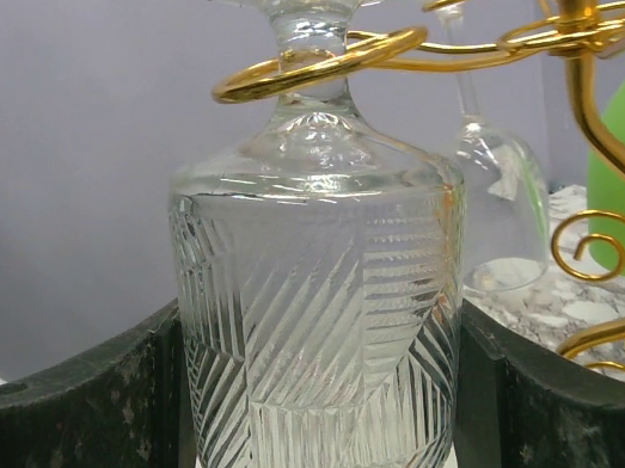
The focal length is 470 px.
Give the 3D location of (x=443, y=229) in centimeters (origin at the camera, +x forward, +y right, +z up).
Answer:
(9.7, 2.8, 0.1)

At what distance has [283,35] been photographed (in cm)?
9.9

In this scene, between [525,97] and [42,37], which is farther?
[525,97]

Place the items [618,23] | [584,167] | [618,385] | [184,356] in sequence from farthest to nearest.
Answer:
[584,167], [618,23], [184,356], [618,385]

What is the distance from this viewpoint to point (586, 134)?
170 millimetres

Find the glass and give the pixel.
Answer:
(316, 345)

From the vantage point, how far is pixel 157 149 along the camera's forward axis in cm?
59.7

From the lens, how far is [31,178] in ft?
1.84

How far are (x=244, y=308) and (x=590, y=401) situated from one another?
0.06 metres

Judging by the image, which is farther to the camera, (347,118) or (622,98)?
(622,98)

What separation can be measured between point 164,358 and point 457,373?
0.229ft

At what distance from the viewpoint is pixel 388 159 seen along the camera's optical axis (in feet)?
0.31

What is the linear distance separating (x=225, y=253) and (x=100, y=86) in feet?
1.80

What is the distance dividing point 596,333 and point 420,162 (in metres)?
0.17

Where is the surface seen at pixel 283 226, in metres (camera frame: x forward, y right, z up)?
(0.086, -0.005, 0.001)

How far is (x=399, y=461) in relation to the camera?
9.7 centimetres

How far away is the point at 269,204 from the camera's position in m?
0.09

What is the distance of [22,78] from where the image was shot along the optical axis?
53.2 centimetres
